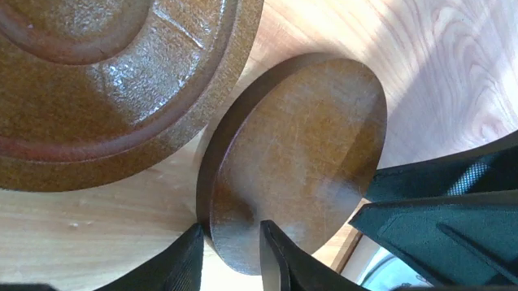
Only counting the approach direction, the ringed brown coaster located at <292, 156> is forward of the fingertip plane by 2.1 cm.
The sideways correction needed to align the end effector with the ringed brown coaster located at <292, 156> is 2.6 cm right.
